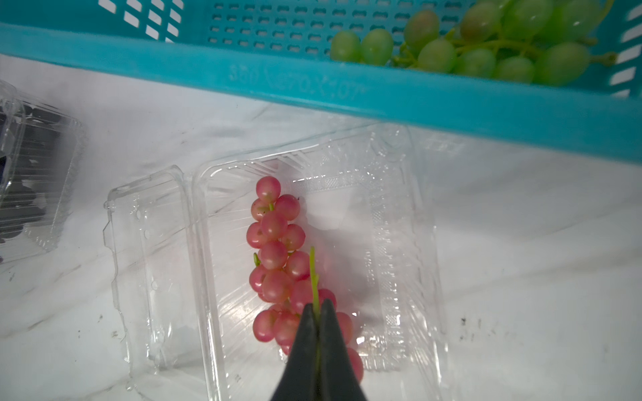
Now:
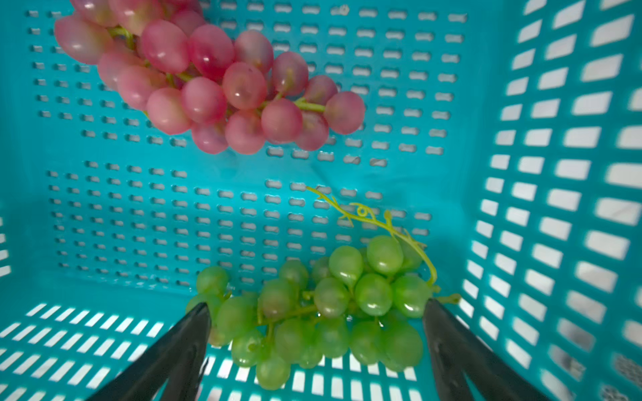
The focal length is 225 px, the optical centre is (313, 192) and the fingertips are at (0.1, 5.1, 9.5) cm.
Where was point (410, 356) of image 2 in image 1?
[572, 65]
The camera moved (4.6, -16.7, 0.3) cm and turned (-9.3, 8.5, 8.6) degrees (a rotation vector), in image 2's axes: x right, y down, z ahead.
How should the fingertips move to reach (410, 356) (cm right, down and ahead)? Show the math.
Same point in image 1: (572, 65)
Lens distortion: small
Corrected for the turn = (572, 65) rotated by (9.3, -8.5, -8.6) degrees = (507, 0)
Shift in y = 0 - 356 = -356 px
Pixels from centre = 0 - 192 = -192 px
Depth = (focal length * move down - pixels from centre * move ahead) / shift = (225 * (-16.7) - (-192) * 0.3) / (-356) = (-3757.5 - (-57.6)) / (-356) = -3699.9 / (-356) = 10.4 cm
Right of the camera: about 4.5 cm
Down from the camera: about 7.1 cm
Offset = (right, down, depth) - fingertips = (4.5, 7.1, 10.4) - (0.1, 5.1, 9.5) = (4.4, 2.0, 0.9) cm
Between the fingers? no
